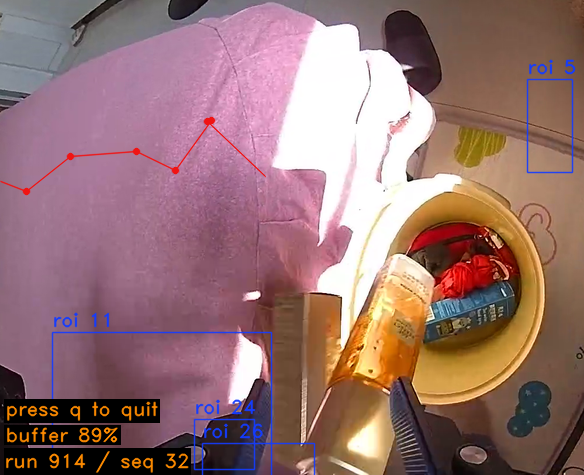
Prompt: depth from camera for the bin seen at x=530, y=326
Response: Approximately 345 mm

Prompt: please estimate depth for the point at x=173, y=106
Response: Approximately 301 mm

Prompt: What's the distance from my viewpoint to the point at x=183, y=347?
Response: Approximately 289 mm

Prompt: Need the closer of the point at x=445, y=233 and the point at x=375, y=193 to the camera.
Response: The point at x=375, y=193

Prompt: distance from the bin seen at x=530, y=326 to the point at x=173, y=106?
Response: Approximately 445 mm

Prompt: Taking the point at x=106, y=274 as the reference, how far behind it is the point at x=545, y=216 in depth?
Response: Approximately 199 mm

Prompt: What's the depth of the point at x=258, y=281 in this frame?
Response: Approximately 301 mm

